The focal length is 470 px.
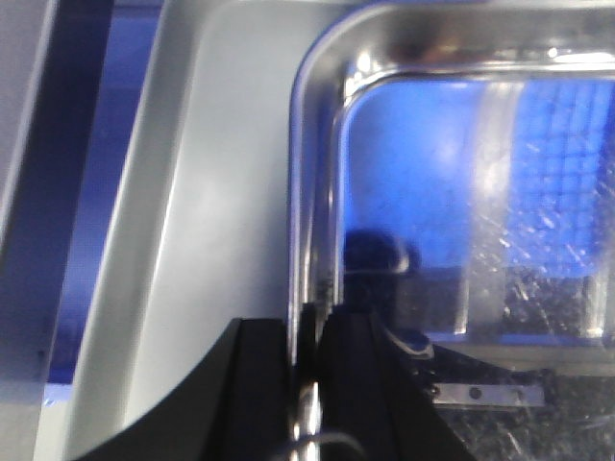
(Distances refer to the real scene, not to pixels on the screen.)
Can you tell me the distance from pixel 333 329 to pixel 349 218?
0.056m

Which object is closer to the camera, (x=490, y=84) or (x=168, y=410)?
(x=168, y=410)

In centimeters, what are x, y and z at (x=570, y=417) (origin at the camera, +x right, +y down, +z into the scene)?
(8.4, 6.4, 14.6)

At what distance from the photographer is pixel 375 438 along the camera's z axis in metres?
0.072

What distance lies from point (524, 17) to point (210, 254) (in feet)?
0.408

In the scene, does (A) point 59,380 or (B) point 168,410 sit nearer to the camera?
(B) point 168,410

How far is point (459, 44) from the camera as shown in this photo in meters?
0.152

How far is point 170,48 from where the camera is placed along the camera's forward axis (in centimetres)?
17.3

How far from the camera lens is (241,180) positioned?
0.557 ft

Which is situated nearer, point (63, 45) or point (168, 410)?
point (168, 410)

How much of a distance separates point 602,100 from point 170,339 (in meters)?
0.164

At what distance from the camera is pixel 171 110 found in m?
0.175

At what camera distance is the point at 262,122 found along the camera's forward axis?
0.564 ft

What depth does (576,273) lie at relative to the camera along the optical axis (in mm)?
153

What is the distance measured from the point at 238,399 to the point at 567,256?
121mm

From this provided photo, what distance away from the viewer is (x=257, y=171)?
0.169 m

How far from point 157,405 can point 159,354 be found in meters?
0.087

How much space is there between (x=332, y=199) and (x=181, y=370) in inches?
3.02

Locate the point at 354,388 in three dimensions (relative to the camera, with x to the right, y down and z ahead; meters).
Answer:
(0.010, 0.032, 0.084)

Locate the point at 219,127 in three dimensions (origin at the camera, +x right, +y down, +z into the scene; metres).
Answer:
(-0.028, -0.030, 0.175)

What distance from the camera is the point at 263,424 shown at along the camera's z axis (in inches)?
3.09
